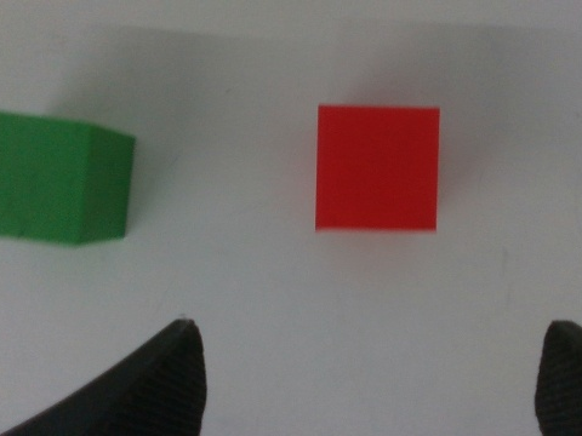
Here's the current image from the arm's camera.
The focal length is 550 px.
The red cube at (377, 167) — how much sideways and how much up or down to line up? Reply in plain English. You'd go 0.9 cm right and 1.6 cm up.
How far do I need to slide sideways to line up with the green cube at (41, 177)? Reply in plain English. 12.7 cm left to line up with the green cube at (41, 177).
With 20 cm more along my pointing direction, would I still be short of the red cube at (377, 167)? No.
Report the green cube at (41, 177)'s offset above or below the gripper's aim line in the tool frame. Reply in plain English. Estimate: 1.1 cm up.
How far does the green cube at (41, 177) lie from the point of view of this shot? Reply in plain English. Looks like 22.2 cm.
